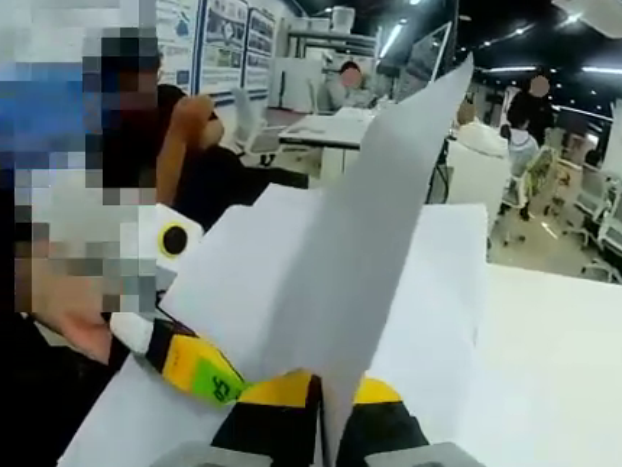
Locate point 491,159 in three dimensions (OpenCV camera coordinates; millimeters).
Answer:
(1055, -437, 1529)

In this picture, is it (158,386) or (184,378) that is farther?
(158,386)

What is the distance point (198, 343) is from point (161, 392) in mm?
122

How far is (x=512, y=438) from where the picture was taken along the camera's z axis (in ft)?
0.592

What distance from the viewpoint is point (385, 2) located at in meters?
0.591

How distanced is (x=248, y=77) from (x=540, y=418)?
3.772 metres

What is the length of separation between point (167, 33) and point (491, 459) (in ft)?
8.495

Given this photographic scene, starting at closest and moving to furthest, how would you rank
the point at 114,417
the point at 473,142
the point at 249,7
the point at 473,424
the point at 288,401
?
the point at 288,401 < the point at 114,417 < the point at 473,424 < the point at 473,142 < the point at 249,7

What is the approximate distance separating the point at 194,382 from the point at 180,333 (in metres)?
0.028

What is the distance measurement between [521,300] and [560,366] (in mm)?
134

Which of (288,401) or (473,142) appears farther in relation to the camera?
(473,142)

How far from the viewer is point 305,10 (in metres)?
4.092

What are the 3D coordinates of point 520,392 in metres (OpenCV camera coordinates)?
(0.213, 0.164, 0.226)

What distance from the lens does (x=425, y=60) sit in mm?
539

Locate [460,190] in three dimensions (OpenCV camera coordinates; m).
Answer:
(0.898, -0.263, 1.663)

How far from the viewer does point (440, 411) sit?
0.217 m

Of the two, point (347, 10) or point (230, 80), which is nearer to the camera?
point (230, 80)

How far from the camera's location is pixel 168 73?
1.926 m

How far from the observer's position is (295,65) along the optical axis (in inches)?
148.41

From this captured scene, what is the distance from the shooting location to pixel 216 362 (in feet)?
0.447

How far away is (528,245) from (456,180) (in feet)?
4.679

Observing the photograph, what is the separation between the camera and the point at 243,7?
8.436 ft

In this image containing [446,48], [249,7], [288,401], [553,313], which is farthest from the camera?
[249,7]
